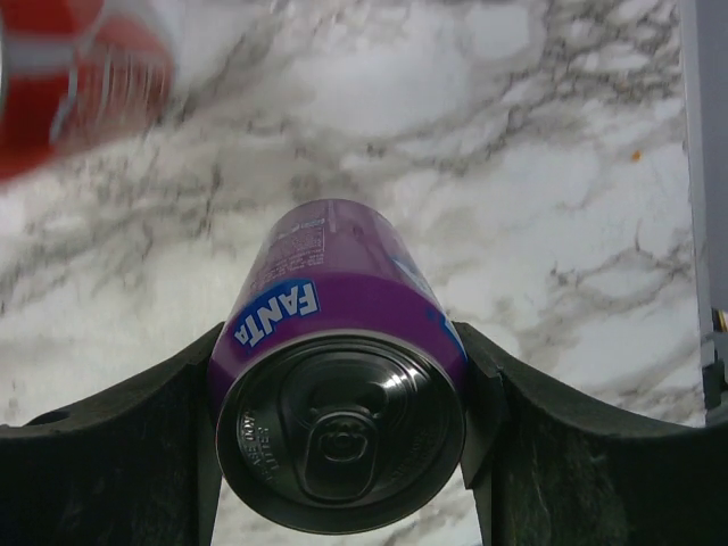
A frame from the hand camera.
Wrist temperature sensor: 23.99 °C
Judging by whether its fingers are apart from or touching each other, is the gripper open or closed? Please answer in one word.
Open
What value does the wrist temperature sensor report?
The wrist temperature sensor reports 23.99 °C.
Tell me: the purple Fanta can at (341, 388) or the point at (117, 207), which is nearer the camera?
purple Fanta can at (341, 388)
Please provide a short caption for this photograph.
Purple Fanta can between gripper fingers
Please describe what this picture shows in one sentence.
A purple Fanta can is positioned between two dark gripper fingers above a white, grey-veined marble-patterned surface, with a blurry red and silver object at the upper left.
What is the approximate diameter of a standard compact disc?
A standard compact disc is approximately 12 centimetres in diameter.
